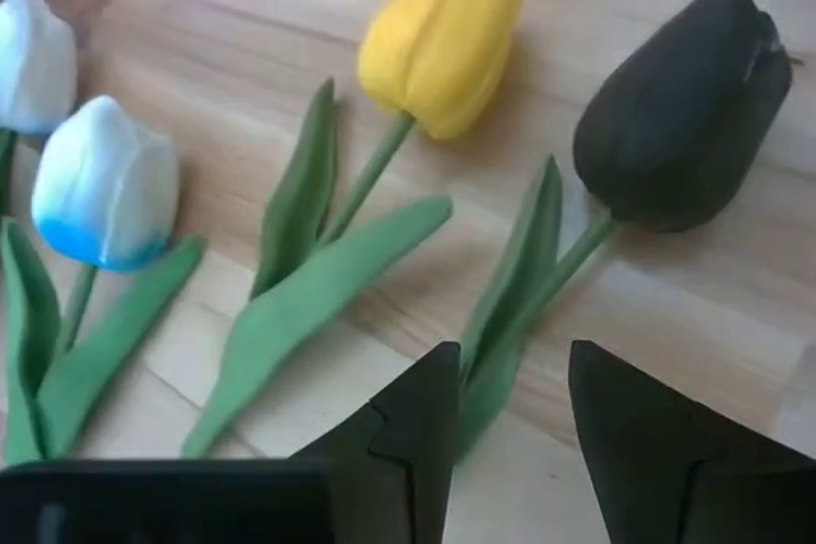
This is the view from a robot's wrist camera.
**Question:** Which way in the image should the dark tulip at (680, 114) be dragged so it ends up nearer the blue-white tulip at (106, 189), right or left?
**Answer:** left

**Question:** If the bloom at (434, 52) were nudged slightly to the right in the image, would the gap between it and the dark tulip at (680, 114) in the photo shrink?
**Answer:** yes

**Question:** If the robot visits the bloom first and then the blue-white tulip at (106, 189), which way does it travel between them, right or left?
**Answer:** left

